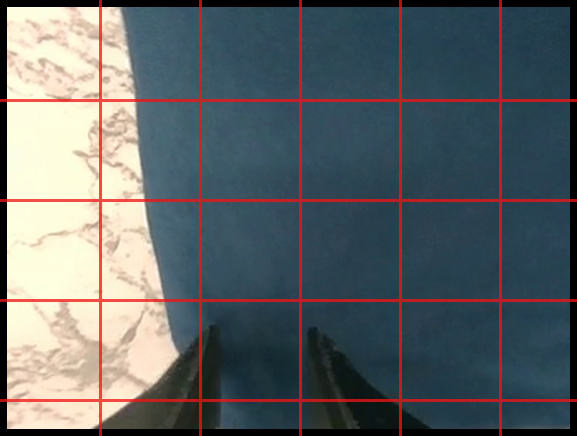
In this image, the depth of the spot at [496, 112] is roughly 12.5 cm.
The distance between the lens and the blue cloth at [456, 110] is 12.5 cm.
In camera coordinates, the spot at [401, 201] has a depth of 13.6 cm.
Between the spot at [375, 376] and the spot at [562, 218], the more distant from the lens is the spot at [375, 376].
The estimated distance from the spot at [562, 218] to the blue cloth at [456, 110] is 3.4 cm.
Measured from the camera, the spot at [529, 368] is 15.9 cm away.
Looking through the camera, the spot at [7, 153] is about 14.4 cm away.
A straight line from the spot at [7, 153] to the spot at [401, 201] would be 8.7 cm long.
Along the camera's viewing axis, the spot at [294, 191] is 13.6 cm out.
